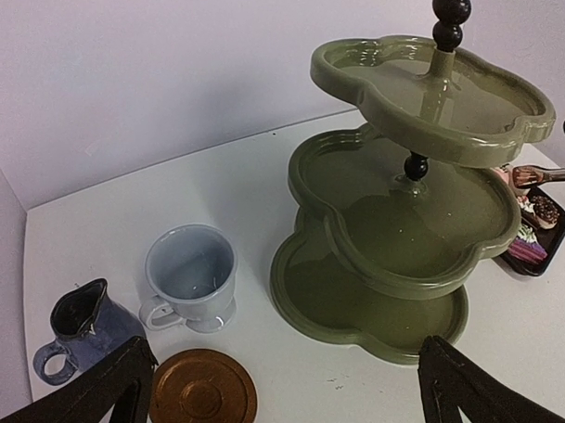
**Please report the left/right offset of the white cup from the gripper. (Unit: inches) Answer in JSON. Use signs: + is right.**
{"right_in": -4.1}

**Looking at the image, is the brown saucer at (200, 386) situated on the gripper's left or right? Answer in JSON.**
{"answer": "left"}

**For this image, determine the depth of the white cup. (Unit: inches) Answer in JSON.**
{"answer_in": 12.7}

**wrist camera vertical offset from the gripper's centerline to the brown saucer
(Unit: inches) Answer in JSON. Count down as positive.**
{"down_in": 7.7}

